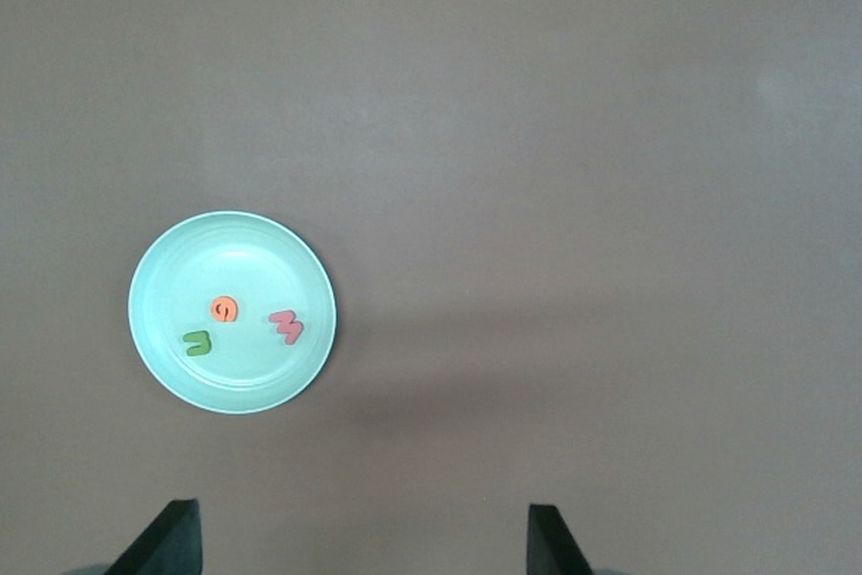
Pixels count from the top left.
Give the lateral move that would center the gripper on the blue plate at column 232, row 302.
a. left: 15.8 cm
b. right: 15.8 cm
a
Measured only along the gripper's pointing direction, how far away from the fingertips is the blue plate at column 232, row 302?
a. 5.0 cm
b. 10.0 cm
c. 39.3 cm
d. 19.8 cm
c
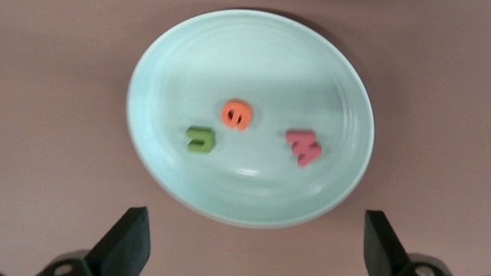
Give the lateral move that would center the gripper on the round pale mint-green plate at column 257, row 58. (in centimeters)
Left: 0.9 cm.
Measured only along the gripper's pointing direction, how far away from the fingertips is the round pale mint-green plate at column 257, row 58?
a. 27.8 cm
b. 6.2 cm
c. 13.1 cm
c
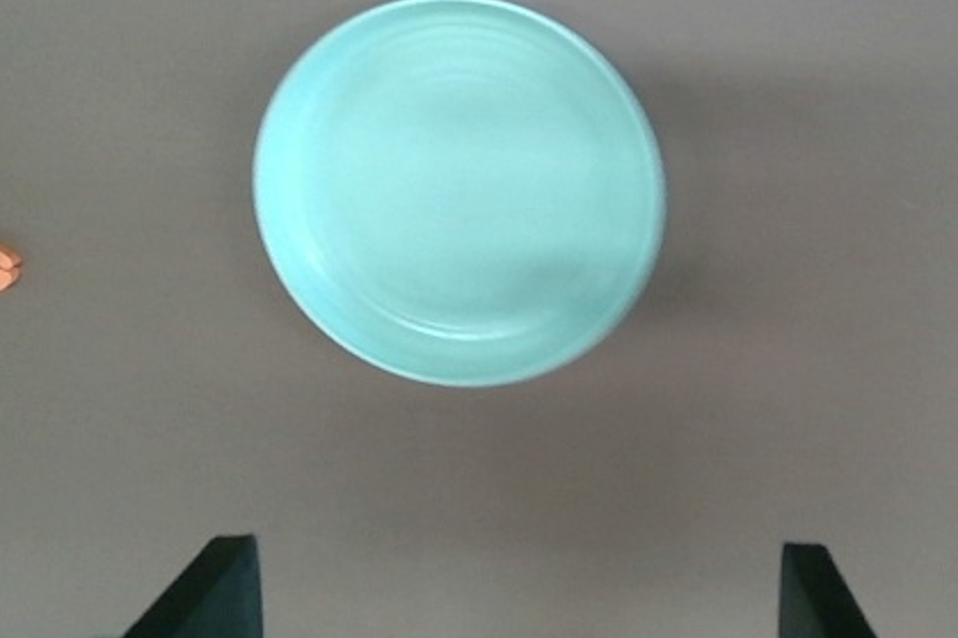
Give the lateral move that would center the gripper on the blue plate at column 460, row 195.
a. right: 5.1 cm
b. left: 5.1 cm
b
Measured only along the gripper's pointing direction, how far away from the fingertips is the blue plate at column 460, row 195?
a. 29.9 cm
b. 18.0 cm
a
